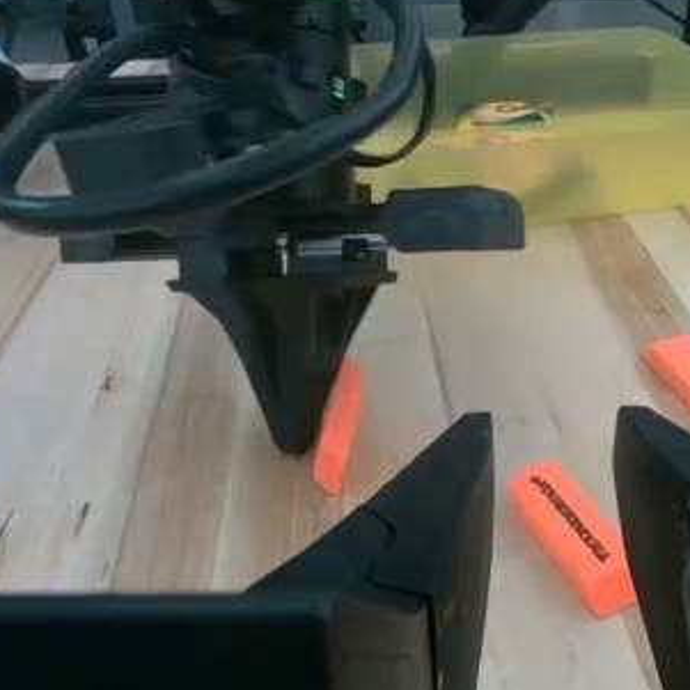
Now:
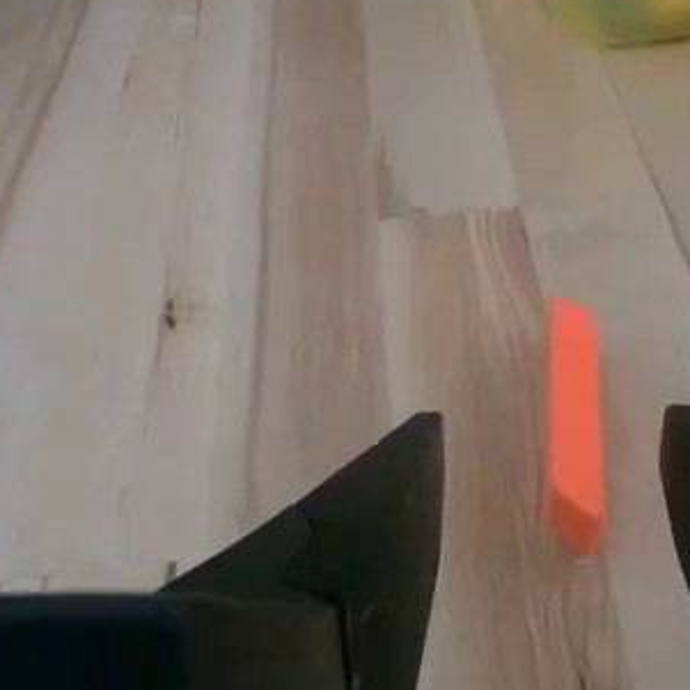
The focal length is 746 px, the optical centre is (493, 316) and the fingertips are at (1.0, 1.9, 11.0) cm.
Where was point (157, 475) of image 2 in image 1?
[85, 464]
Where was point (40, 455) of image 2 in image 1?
[15, 455]
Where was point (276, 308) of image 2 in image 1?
[174, 381]
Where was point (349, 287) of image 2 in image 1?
[222, 370]
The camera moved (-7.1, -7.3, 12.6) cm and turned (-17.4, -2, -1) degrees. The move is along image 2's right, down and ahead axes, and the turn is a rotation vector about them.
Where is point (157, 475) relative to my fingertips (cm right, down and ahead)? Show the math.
Match in image 1: (85, 464)
Lens distortion: small
Corrected for the turn = (85, 464) rotated by (17.4, 2, 1) degrees = (122, 228)
Shift in y = 228 − 475 = -247 px
Pixels from centre = 228 − 316 = -88 px
Depth = (focal length × move down − pixels from centre × move ahead) ÷ shift = (746 × (-7.3) − (-88) × 12.6) ÷ (-247) = (-5445.8 − (-1108.8)) ÷ (-247) = -4337 ÷ (-247) = 17.6 cm
Right of the camera = (x − centre x) × depth ÷ focal length = (157 − 493) × 17.6 ÷ 746 = -7.9 cm
Down from the camera = (y − centre y) × depth ÷ focal length = (475 − 316) × 17.6 ÷ 746 = 3.8 cm
From the fingertips = (right, down, depth) − fingertips = (-7.9, 3.8, 17.6) − (1.0, 1.9, 11.0) = (-8.9, 1.9, 6.6) cm
Is that point where the fingertips would close? no
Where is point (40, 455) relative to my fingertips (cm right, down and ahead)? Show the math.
Match in image 1: (15, 455)
Lens distortion: small
Corrected for the turn = (15, 455) rotated by (17.4, 2, 1) degrees = (54, 218)
Shift in y = 218 − 455 = -237 px
Pixels from centre = 218 − 316 = -98 px
Depth = (focal length × move down − pixels from centre × move ahead) ÷ shift = (746 × (-7.3) − (-98) × 12.6) ÷ (-237) = (-5445.8 − (-1234.8)) ÷ (-237) = -4211 ÷ (-237) = 17.8 cm
Right of the camera = (x − centre x) × depth ÷ focal length = (40 − 493) × 17.8 ÷ 746 = -10.8 cm
Down from the camera = (y − centre y) × depth ÷ focal length = (455 − 316) × 17.8 ÷ 746 = 3.3 cm
From the fingertips = (right, down, depth) − fingertips = (-10.8, 3.3, 17.8) − (1.0, 1.9, 11.0) = (-11.8, 1.4, 6.8) cm
Is that point where the fingertips would close? no
